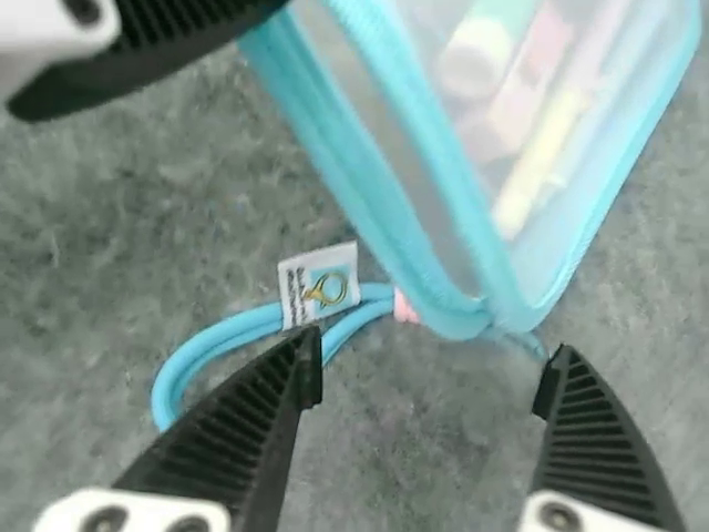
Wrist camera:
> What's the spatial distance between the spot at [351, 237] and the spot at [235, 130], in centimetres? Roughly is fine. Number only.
6
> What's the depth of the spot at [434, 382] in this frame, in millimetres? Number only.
195
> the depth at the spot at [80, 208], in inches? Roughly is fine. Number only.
7
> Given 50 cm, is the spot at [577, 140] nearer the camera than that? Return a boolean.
True
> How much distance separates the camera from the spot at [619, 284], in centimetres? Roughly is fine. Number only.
22
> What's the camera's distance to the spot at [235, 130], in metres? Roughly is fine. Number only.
0.18
